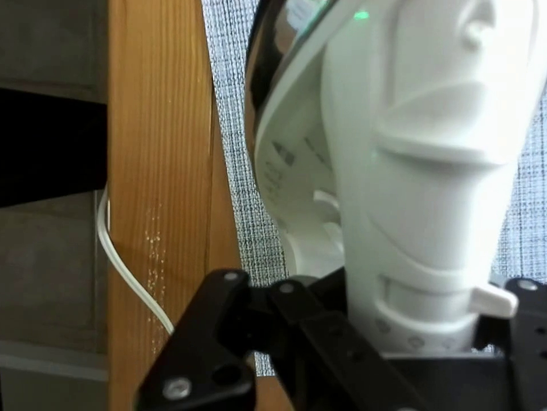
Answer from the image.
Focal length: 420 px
Query: How far into the scene is the point at (217, 304), counting from the camera? Report lengths in centimetres. Return JSON.
Result: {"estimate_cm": 11.3}
Query: If you stretched a string from the point at (175, 289) straight to the point at (217, 304), how long would it be? Report lengths in centimetres. Return JSON.
Result: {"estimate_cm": 24.3}
Query: Pick the nearer of the point at (472, 319) and the point at (175, 289). Return JSON.
Result: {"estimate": "point at (472, 319)"}
Query: Work out how far the point at (316, 291) is from the camera's viewpoint. Report lengths in centimetres. Return JSON.
Result: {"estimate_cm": 12.5}
